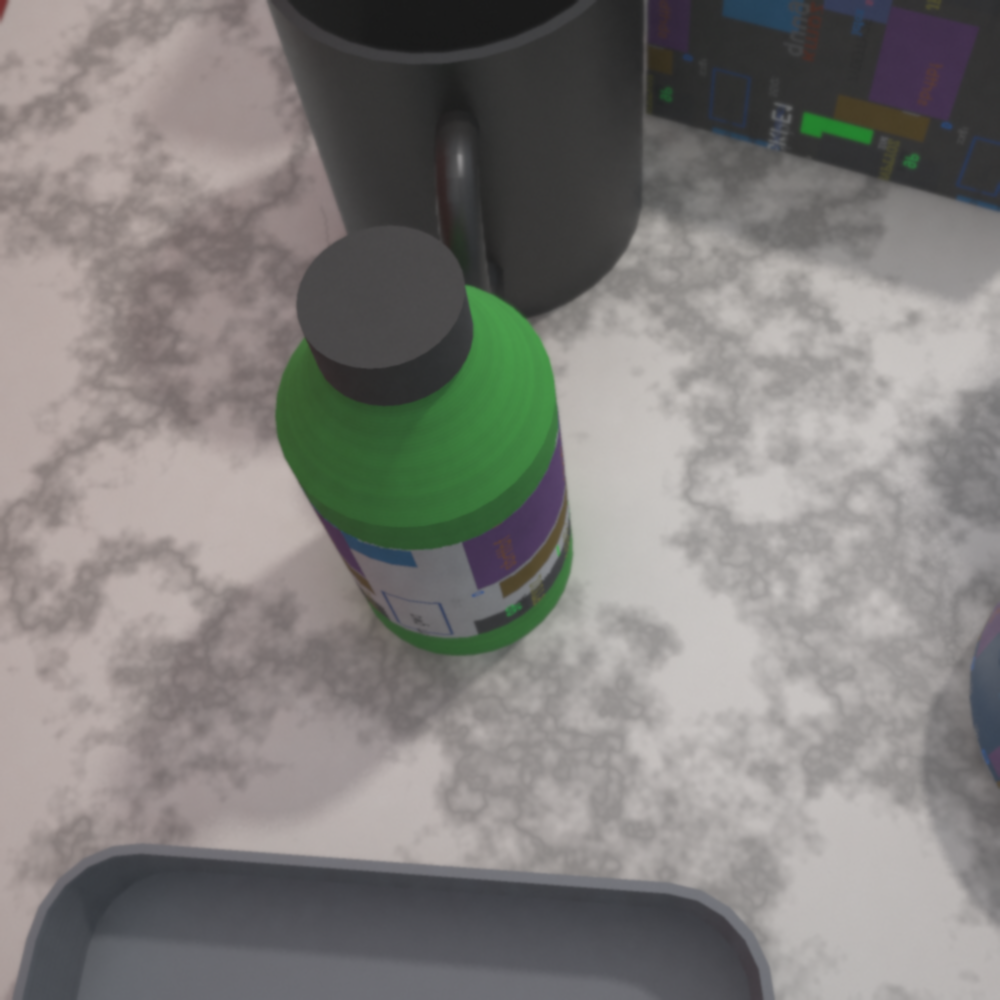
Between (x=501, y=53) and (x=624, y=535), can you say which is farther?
(x=624, y=535)

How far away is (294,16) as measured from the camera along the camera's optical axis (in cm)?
26.3

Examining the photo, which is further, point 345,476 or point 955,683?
point 955,683

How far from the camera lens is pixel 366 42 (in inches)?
13.45

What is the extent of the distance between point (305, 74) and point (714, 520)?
15.0cm

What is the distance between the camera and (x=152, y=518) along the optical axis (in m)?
0.327

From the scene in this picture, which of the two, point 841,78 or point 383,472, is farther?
point 841,78

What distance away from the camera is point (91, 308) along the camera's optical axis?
36.0 centimetres

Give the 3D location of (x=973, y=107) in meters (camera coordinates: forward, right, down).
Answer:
(0.313, 0.125, -0.103)

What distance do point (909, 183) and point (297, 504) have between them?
0.654 ft

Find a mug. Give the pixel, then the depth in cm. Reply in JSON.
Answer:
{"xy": [496, 100], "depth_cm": 26.4}

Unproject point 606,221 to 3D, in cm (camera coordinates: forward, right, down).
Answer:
(32.5, 2.9, -7.6)

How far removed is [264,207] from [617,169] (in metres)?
0.119

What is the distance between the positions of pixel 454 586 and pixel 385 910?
79 mm

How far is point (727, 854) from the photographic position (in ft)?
0.900

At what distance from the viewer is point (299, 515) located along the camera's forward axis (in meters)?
0.323

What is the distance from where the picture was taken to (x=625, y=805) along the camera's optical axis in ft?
0.923

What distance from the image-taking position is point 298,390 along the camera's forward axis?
23.0cm
